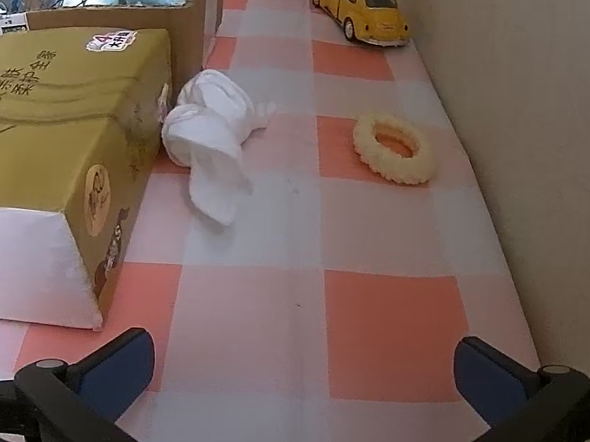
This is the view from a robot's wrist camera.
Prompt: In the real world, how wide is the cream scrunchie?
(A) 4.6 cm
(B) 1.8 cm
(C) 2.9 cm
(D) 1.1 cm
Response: A

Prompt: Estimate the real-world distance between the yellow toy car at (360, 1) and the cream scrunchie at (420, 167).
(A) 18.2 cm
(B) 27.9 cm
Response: A

